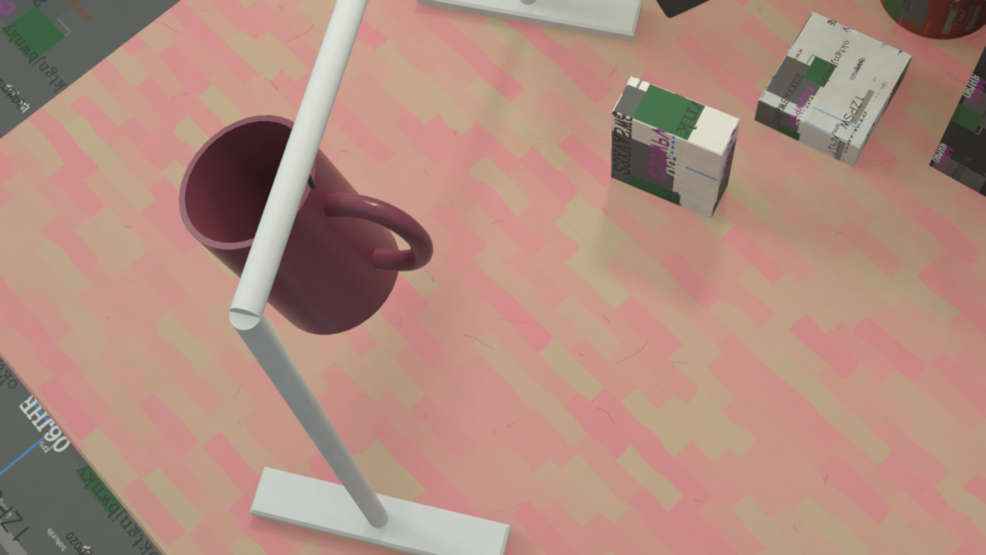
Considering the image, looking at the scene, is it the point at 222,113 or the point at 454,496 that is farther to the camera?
the point at 222,113

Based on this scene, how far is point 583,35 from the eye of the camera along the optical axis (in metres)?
0.986

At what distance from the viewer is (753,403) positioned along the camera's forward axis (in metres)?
0.872

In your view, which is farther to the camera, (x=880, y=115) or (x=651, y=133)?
(x=880, y=115)

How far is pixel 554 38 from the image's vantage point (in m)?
0.987

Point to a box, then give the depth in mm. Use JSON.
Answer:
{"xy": [833, 88], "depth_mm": 924}

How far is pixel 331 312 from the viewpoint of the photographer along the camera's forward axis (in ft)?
2.088

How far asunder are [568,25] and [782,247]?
0.221 meters

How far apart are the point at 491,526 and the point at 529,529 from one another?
2.6 cm

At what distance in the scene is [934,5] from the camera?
0.924m

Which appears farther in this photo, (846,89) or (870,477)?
(846,89)

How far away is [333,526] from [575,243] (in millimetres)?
245

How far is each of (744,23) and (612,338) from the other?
0.256 m

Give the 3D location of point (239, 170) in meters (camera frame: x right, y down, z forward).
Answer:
(-0.115, -0.049, 0.630)

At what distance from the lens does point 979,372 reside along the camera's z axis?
87.0 cm

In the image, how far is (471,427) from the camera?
88.0 centimetres

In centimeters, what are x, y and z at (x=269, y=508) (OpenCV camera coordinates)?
(-13.9, 14.3, 85.6)

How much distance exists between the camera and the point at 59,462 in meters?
1.847
